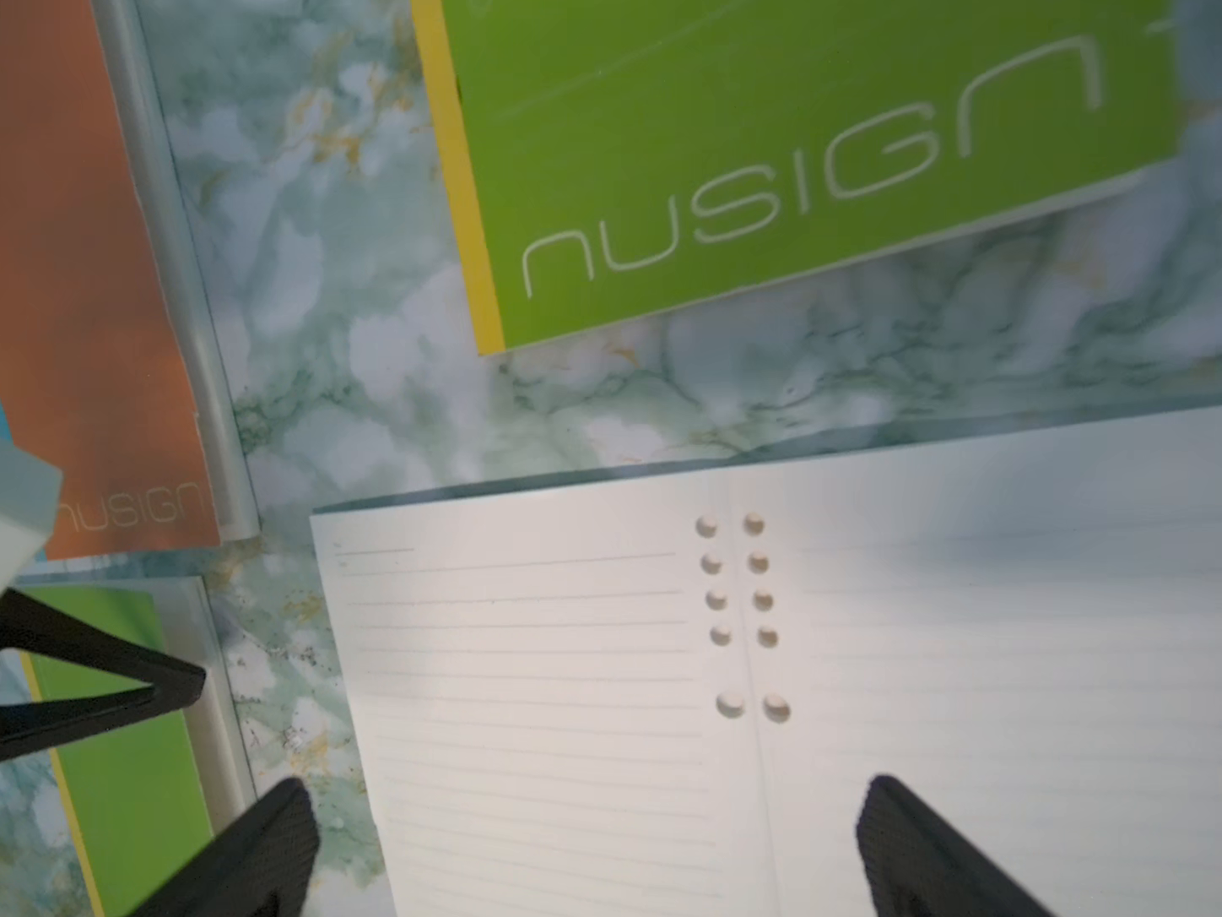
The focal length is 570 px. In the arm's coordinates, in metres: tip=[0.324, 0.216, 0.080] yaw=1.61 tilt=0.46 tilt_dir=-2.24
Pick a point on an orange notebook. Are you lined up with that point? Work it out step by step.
Orange notebook: pixel (62, 298)
Where the gripper would land: (653, 639)
Error right in the picture: about -0.235 m
Error up in the picture: about 0.096 m
Picture right, in the arm's axes = (cos(yaw), sin(yaw)) = (cos(1.61), sin(1.61)) = (-0.039, 0.999)
Picture up, in the arm's axes = (-sin(yaw), cos(yaw)) = (-0.999, -0.039)
Move = error right * picture right + error up * picture up = -0.235 * (-0.039, 0.999) + 0.096 * (-0.999, -0.039) = (-0.087, -0.239) m
New position = tip + move = (0.324, 0.216) + (-0.087, -0.239) = (0.237, -0.023) m
Length of the move = sqrt((-0.087)^2 + (-0.239)^2) = 0.254 m
Lined up (within 0.02 m)? 0.254 >= 0.02, so no
